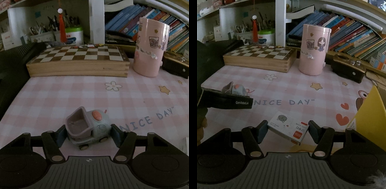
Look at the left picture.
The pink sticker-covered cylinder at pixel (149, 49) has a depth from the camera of 0.234 metres.
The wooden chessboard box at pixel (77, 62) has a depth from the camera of 0.255 metres.
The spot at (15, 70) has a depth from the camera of 0.261 metres.
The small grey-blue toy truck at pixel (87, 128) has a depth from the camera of 0.115 metres.
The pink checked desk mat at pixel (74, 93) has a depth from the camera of 0.229 metres.
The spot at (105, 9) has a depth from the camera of 0.300 metres.
